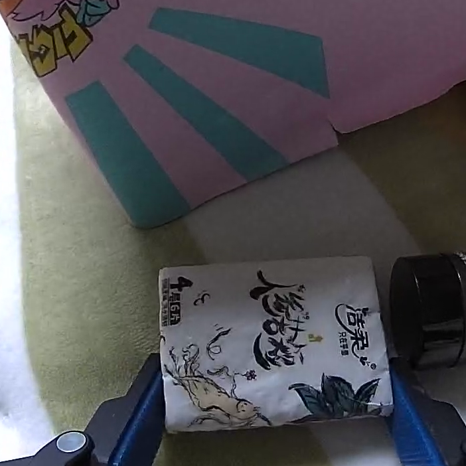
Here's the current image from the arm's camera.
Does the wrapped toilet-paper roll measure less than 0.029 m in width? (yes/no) No
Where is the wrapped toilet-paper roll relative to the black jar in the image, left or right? Left
